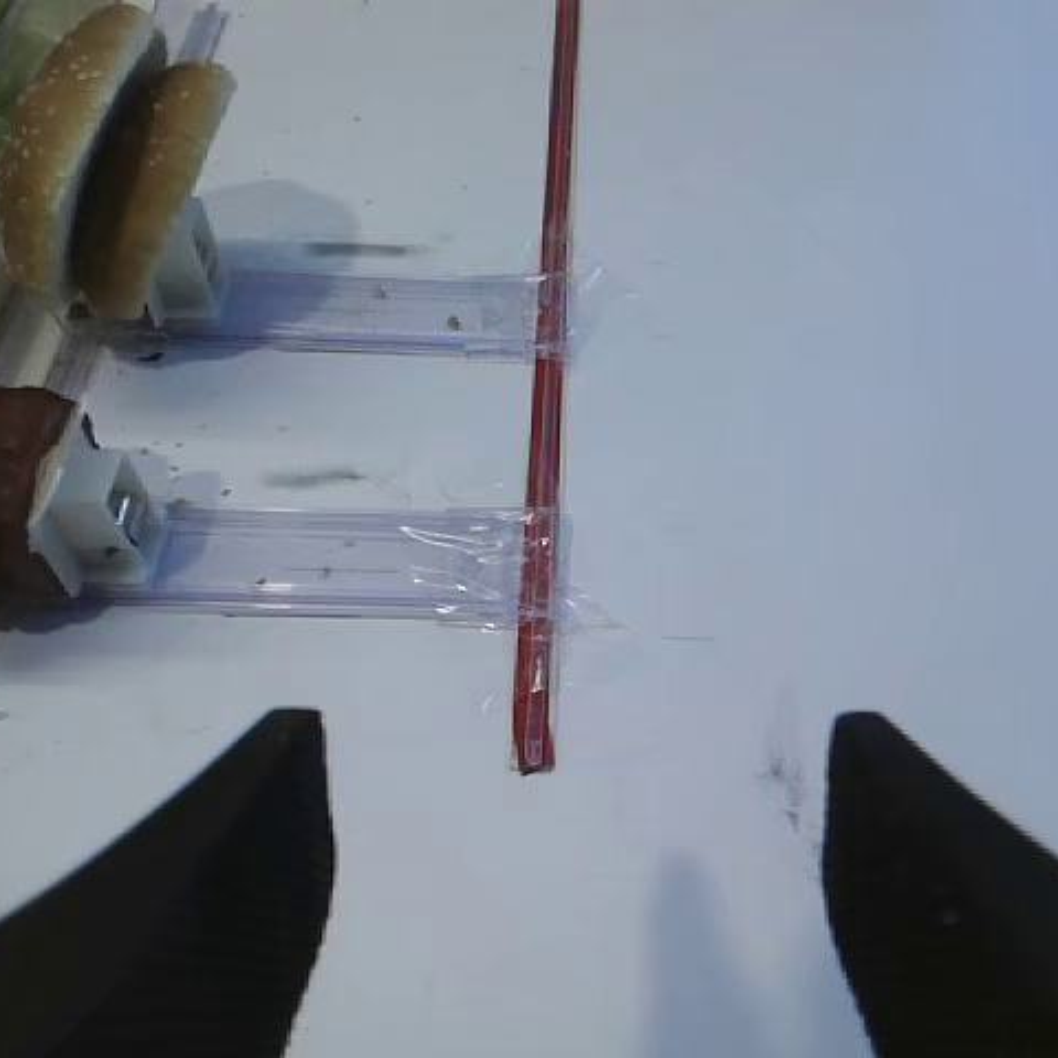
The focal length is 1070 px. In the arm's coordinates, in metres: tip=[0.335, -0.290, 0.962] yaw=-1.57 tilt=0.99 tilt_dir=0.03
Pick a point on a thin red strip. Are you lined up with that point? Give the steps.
Thin red strip: at (547, 441)
Going straight down, the gripper lands at: (606, 1039)
Offset right in the picture ~ -0.017 m
Offset up in the picture ~ 0.183 m
Picture right, in the arm's axes = (cos(yaw), sin(yaw)) = (cos(-1.57), sin(-1.57)) = (0.001, -1.000)
Picture up, in the arm's axes = (-sin(yaw), cos(yaw)) = (1.000, 0.001)
Move = offset right * picture right + offset up * picture up = -0.017 * (0.001, -1.000) + 0.183 * (1.000, 0.001) = (0.183, 0.017) m
Goal = tip + move = (0.335, -0.290) + (0.183, 0.017) = (0.518, -0.273) m
Distance to move = sqrt(0.183**2 + 0.017**2) = 0.184 m
Lined up (within 0.02 m)? 0.184 >= 0.02, so no
